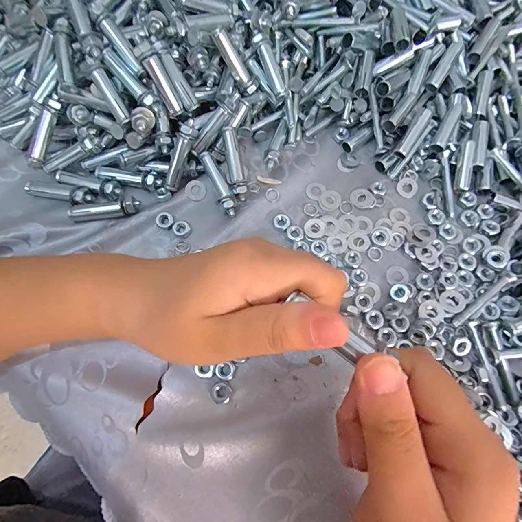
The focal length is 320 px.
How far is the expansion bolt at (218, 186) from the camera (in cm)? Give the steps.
Edge pixels: (204, 151), (234, 215)
True size ≈ 5.6 cm
Size in pixels = √((234 - 204)² + (215 - 151)²) = 71 px
Distance from the camera = focal length · true size / size in pixels = 320 · 5.6 / 71 = 25.2 cm
